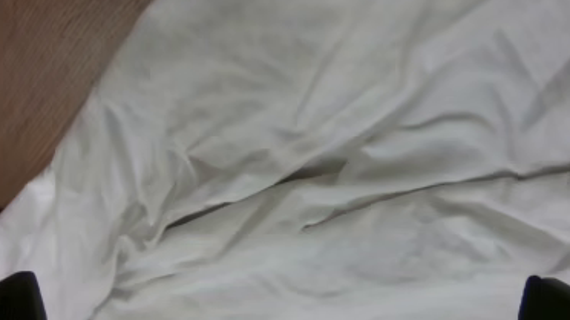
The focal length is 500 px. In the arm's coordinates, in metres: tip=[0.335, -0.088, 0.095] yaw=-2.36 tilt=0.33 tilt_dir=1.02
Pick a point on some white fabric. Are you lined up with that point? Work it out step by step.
White fabric: at (377, 135)
Going straight down, the gripper lands at: (386, 78)
Offset right in the picture ≈ -0.002 m
Offset up in the picture ≈ -0.025 m
Picture right, in the arm's axes = (cos(yaw), sin(yaw)) = (cos(-2.36), sin(-2.36)) = (-0.710, -0.704)
Picture up, in the arm's axes = (-sin(yaw), cos(yaw)) = (0.704, -0.710)
Move = offset right × picture right + offset up × picture up = -0.002 × (-0.710, -0.704) + (-0.025) × (0.704, -0.710) = (-0.016, 0.019) m
Target = tip + move = (0.335, -0.088) + (-0.016, 0.019) = (0.319, -0.069) m
Distance to move = √((-0.016)² + 0.019²) = 0.025 m
Lined up (within 0.02 m)? 0.025 ≥ 0.02, so no
